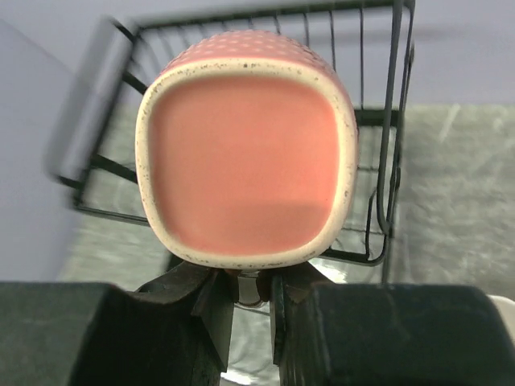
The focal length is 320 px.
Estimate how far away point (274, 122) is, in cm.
7.6
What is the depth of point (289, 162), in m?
0.079
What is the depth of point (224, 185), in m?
0.081
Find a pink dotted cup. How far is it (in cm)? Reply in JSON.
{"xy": [247, 133], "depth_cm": 7.7}
